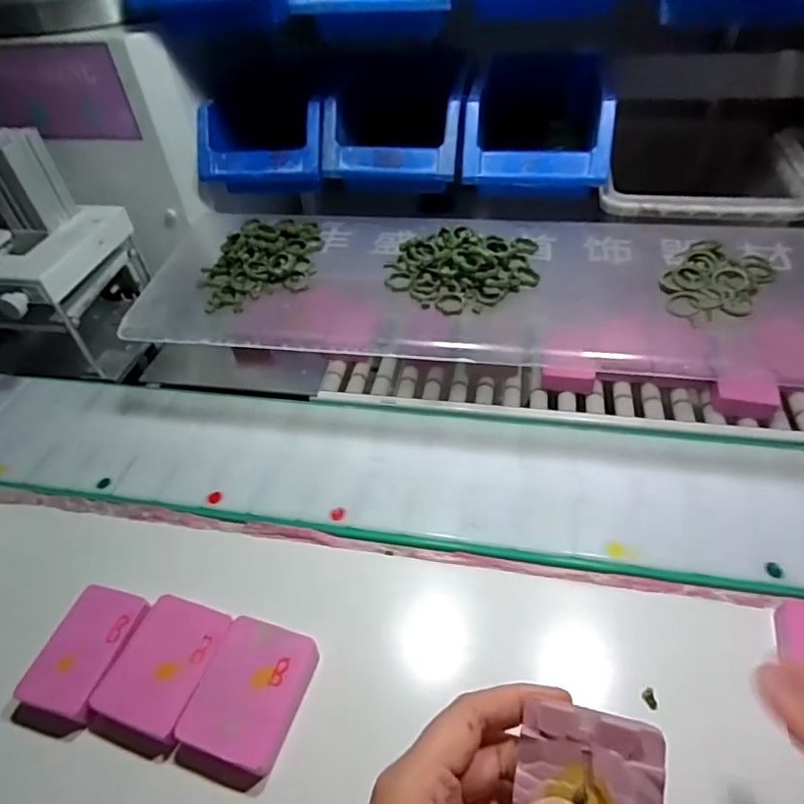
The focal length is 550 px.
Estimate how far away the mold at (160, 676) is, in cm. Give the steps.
Edges: (188, 600), (121, 746)
Real size ~ 9.5 cm
Size in the image = sqrt((188 - 121)**2 + (746 - 600)**2) = 161 px
Depth = focal length * real size / size in the image = 550 * 9.5 / 161 = 32.5 cm
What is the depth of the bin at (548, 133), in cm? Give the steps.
Edges: (464, 121), (615, 121)
Real size ~ 14.5 cm
Size in the image = 615 - 464 = 151 px
Depth = focal length * real size / size in the image = 550 * 14.5 / 151 = 52.8 cm
